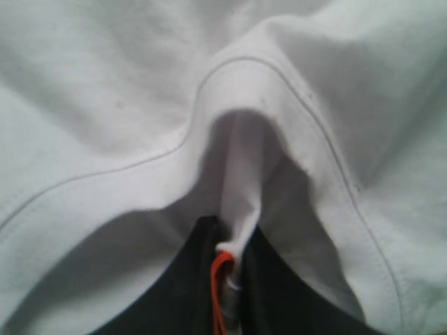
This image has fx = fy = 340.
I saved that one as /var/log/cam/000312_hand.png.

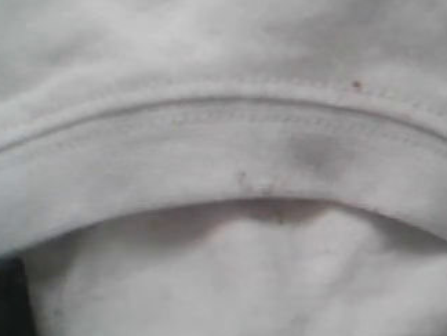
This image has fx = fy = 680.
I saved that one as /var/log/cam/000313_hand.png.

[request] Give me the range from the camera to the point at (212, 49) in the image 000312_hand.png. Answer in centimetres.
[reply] 11.9 cm
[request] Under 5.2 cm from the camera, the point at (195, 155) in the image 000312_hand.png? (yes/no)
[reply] no
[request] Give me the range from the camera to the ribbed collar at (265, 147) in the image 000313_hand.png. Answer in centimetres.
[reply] 12.0 cm
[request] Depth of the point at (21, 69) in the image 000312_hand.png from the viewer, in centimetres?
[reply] 11.2 cm
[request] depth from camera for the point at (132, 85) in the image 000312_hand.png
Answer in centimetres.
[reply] 11.9 cm
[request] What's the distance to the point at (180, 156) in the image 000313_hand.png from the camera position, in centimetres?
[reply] 12.0 cm
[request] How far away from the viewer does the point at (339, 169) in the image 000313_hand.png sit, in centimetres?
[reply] 12.0 cm
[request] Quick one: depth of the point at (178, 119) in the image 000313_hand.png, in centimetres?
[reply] 12.0 cm
